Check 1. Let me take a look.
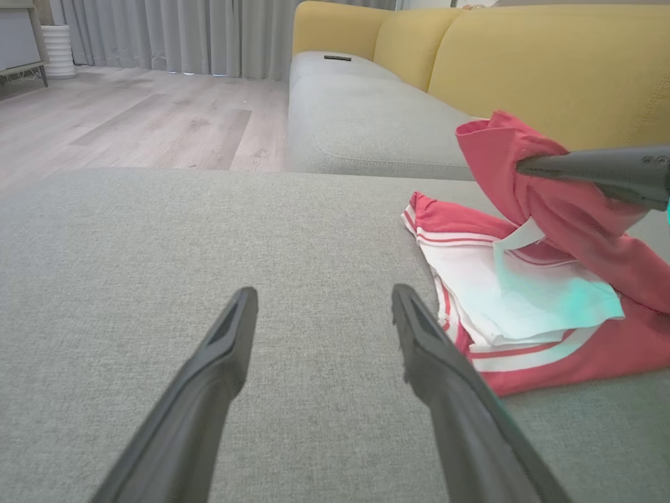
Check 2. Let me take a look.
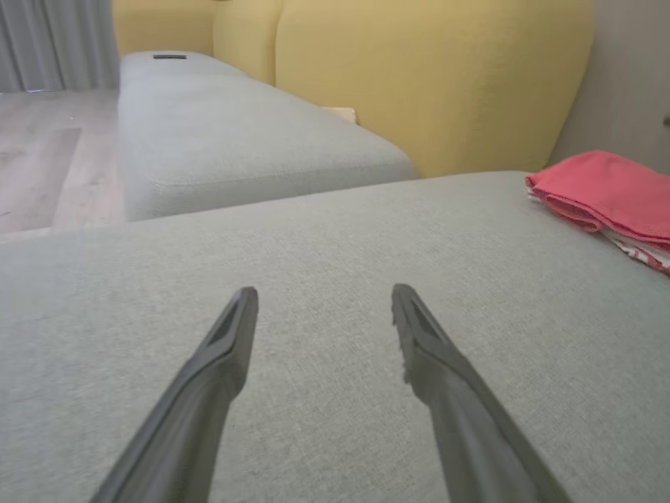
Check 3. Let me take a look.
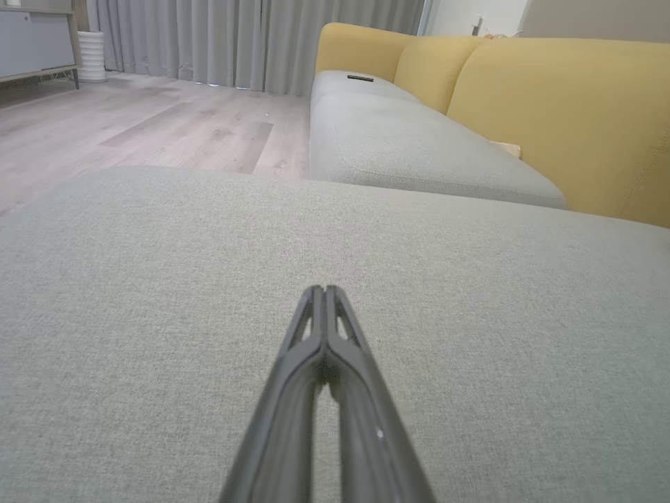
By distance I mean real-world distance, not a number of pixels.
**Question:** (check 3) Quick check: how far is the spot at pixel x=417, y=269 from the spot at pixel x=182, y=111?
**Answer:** Best guess: 250.0 centimeters.

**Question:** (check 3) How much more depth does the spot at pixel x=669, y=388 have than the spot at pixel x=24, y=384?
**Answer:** Roughly 7.2 centimeters farther from the camera.

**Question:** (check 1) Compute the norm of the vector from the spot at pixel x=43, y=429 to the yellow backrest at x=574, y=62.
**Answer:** I'd say 107.8 centimeters.

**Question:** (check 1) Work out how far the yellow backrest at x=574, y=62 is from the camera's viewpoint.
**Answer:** Roughly 79.2 centimeters from the viewpoint.

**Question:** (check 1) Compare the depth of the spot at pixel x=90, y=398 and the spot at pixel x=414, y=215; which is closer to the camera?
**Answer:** Looks like the spot at pixel x=90, y=398.

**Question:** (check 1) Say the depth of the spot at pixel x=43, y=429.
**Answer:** It's roughly 15.7 centimeters from the lens.

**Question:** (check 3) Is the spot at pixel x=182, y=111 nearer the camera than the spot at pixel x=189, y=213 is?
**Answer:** no

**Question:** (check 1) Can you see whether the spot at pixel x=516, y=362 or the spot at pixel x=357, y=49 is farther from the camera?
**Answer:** My answer is the spot at pixel x=357, y=49.

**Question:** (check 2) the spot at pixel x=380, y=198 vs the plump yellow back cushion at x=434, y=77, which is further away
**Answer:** The farther one is the plump yellow back cushion at x=434, y=77.

